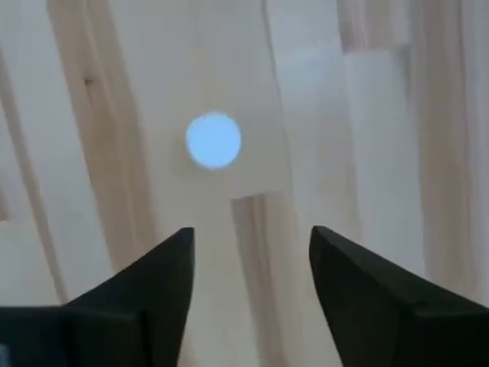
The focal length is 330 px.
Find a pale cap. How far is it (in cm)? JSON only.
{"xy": [214, 140], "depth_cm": 15.6}
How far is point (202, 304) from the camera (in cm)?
23.7
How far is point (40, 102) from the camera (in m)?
0.209
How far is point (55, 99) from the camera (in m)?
0.209
